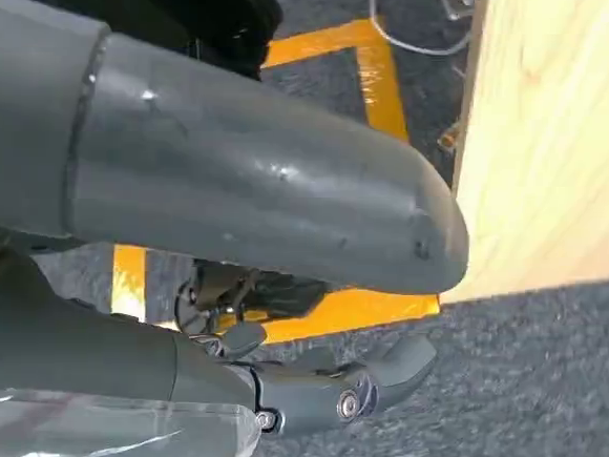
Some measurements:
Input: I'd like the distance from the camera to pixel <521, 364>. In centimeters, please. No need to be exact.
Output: 61 cm
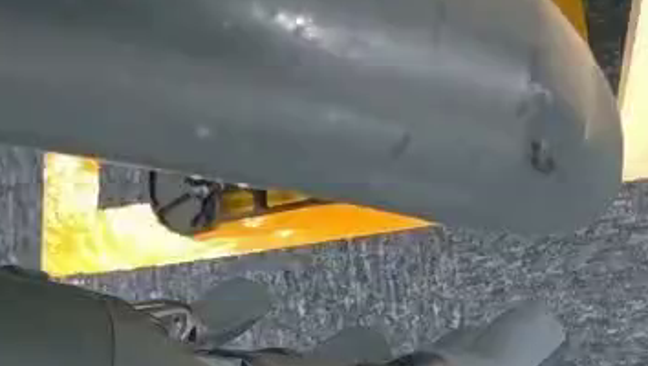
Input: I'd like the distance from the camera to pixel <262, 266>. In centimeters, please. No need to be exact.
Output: 73 cm
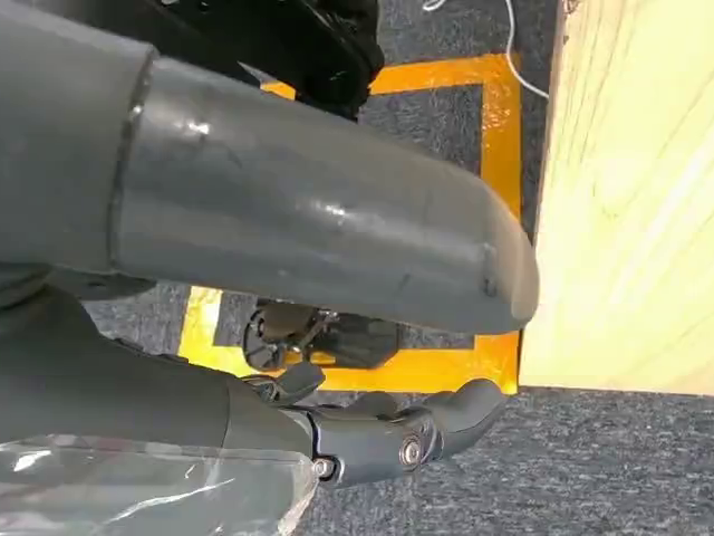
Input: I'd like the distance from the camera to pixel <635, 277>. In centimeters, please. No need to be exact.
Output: 26 cm
